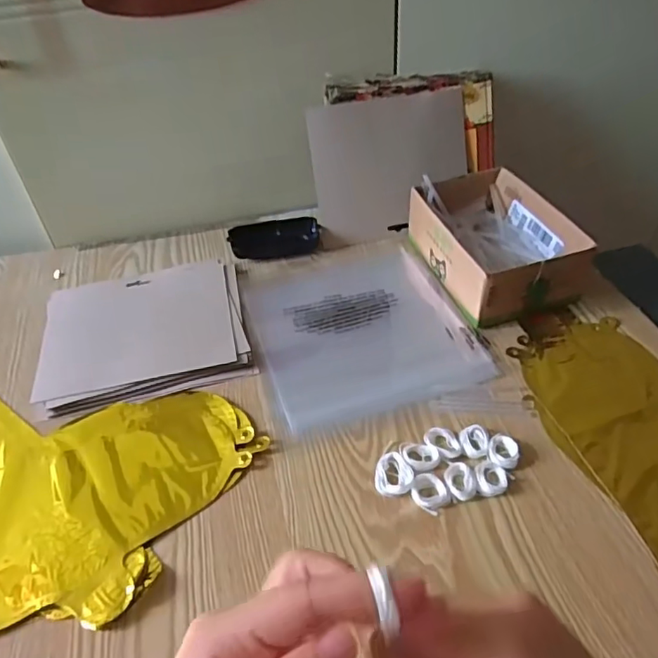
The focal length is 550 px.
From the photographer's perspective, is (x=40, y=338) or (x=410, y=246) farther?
(x=410, y=246)

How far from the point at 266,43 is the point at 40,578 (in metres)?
0.66

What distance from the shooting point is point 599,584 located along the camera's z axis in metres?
0.38

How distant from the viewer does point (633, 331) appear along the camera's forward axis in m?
0.56

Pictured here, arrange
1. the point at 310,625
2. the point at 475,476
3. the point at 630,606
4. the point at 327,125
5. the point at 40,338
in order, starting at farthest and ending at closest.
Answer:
the point at 327,125 > the point at 40,338 > the point at 475,476 > the point at 630,606 > the point at 310,625

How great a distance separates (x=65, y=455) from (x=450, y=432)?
1.100 ft

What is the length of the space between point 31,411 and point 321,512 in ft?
0.97

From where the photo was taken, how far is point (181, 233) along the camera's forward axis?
2.431ft

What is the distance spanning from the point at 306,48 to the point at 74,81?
0.30 meters

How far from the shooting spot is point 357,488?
44.2cm

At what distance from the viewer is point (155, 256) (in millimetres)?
702

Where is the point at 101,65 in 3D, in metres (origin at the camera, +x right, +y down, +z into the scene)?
(-0.258, -0.299, 0.623)

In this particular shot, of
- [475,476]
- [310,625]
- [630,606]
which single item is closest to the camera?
[310,625]

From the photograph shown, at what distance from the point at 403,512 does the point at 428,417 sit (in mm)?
97

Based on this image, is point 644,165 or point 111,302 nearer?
point 111,302

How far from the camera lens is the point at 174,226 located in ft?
2.42

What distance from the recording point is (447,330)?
56.7 cm

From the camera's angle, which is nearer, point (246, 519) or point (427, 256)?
point (246, 519)

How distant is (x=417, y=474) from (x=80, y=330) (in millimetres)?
390

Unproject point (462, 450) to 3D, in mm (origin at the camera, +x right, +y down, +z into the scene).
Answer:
(111, 101, 457)

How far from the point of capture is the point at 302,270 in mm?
664

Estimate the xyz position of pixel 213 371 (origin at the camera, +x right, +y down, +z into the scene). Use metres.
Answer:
(-0.115, 0.042, 0.549)

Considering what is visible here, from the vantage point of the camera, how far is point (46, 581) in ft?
1.30
